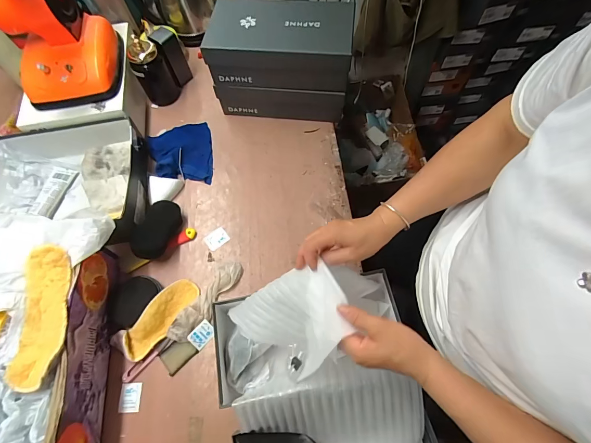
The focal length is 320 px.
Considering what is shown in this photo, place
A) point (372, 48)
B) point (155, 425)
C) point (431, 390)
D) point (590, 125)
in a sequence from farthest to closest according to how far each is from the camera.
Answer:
1. point (372, 48)
2. point (155, 425)
3. point (431, 390)
4. point (590, 125)

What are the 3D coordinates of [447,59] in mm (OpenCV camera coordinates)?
(527, -563, 1118)

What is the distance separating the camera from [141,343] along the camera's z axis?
57.7cm

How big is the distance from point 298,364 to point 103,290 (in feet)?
1.23

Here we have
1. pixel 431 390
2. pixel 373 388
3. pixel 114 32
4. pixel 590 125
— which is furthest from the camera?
pixel 114 32

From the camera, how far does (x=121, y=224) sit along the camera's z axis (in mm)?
629

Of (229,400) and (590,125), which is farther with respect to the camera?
(229,400)

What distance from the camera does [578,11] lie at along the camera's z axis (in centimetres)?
98.9

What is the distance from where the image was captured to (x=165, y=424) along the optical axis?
0.54 m

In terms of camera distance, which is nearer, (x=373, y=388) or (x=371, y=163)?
(x=373, y=388)

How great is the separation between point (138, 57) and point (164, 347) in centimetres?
61.4

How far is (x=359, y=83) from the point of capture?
1.18 meters

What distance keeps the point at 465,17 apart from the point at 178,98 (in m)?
0.87

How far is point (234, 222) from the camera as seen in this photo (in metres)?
0.69

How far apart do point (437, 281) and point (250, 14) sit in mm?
614

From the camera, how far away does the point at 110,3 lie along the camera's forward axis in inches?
30.74

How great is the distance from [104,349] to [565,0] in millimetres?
1503

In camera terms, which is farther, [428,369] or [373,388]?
[373,388]

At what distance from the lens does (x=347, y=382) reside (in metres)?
0.47

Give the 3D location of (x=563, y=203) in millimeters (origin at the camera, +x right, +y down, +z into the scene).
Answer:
(192, -13, 231)

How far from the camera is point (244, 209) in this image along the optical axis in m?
0.70

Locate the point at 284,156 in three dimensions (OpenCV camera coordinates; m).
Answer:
(-0.025, -0.152, 0.758)

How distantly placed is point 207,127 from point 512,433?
77.7 cm
